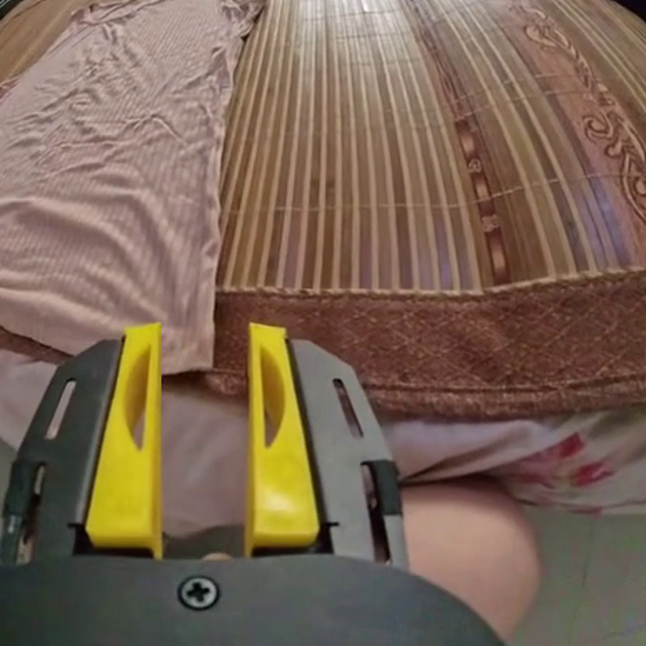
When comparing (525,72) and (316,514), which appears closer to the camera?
(316,514)

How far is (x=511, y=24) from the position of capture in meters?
0.297

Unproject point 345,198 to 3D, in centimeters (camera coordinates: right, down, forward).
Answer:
(1.9, -8.7, 27.0)

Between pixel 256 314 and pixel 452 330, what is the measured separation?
11.5cm

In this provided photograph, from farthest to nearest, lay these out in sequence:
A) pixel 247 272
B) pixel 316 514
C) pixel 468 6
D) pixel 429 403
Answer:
pixel 468 6, pixel 247 272, pixel 429 403, pixel 316 514

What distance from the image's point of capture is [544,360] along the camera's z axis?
19.6cm

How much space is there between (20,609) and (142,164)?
0.366 meters

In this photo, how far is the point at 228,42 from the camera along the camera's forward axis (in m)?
0.399

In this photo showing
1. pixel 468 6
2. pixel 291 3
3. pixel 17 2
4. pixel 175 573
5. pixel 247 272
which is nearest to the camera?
pixel 175 573

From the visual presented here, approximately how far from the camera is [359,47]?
1.167 ft

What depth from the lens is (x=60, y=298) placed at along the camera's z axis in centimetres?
26.3

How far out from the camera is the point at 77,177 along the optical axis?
0.325m

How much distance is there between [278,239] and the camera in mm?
262

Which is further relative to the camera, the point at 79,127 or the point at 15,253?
the point at 79,127

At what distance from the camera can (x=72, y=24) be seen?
22.08 inches

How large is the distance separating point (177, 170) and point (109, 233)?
0.083 meters

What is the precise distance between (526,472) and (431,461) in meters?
0.062

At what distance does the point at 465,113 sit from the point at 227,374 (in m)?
0.267

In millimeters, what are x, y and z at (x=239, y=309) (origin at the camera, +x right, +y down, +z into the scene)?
(-52, -8, 240)

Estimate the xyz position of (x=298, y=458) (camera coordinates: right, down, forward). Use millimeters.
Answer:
(-4, 27, 76)

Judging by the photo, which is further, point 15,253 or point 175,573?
point 15,253

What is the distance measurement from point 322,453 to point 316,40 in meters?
0.449

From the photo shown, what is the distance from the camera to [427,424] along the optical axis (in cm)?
20.6
